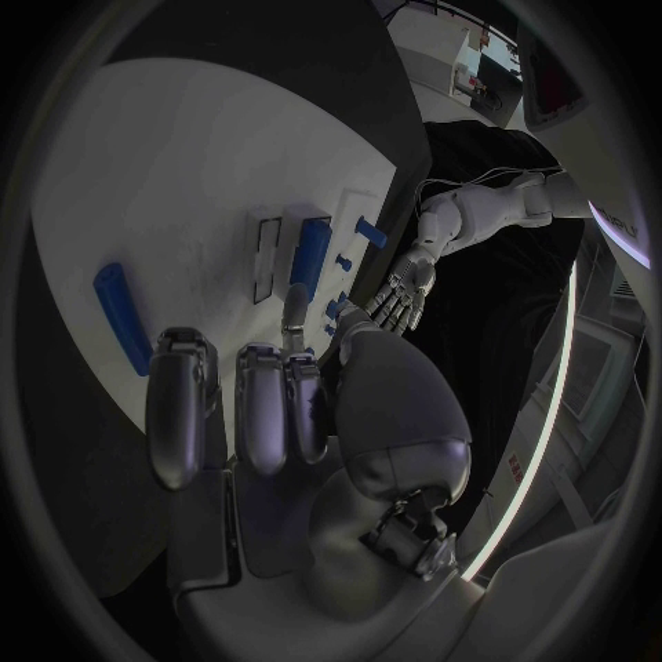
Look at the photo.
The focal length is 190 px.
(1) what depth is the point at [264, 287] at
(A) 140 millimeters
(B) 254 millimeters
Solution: (A) 140 millimeters
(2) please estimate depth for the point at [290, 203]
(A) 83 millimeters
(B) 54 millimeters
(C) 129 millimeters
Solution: (C) 129 millimeters
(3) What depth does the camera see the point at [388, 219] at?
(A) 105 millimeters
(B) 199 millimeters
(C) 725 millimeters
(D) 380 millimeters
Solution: (D) 380 millimeters
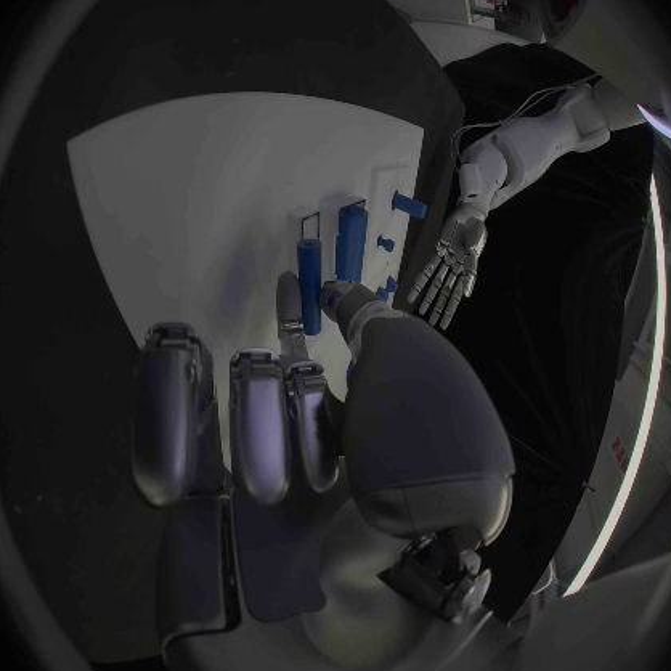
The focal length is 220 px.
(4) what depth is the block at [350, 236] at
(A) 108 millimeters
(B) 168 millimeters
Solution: (B) 168 millimeters
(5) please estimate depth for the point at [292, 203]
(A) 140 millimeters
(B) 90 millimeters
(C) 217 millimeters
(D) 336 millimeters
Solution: (A) 140 millimeters
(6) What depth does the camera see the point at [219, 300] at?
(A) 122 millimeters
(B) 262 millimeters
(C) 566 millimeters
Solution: (A) 122 millimeters
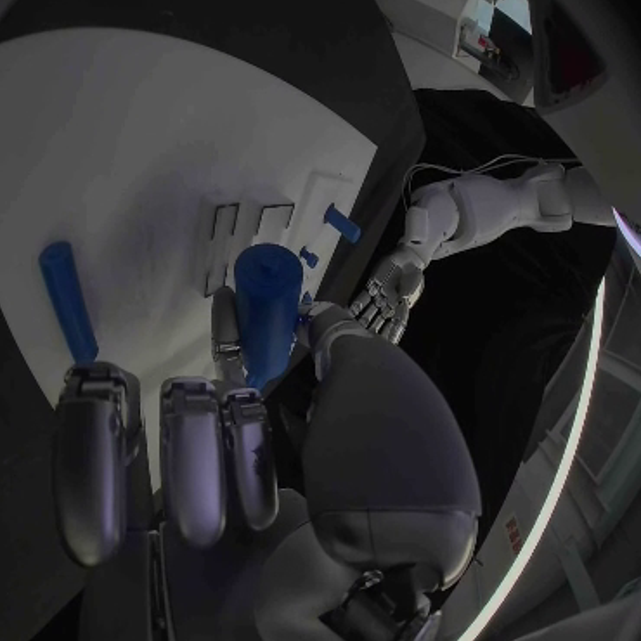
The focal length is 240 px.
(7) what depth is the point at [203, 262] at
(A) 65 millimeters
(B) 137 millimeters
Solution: (B) 137 millimeters
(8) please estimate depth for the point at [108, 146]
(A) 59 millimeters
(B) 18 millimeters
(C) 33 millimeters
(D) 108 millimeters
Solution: (A) 59 millimeters
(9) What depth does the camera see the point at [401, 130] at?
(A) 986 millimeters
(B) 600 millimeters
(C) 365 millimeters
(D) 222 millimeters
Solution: (C) 365 millimeters
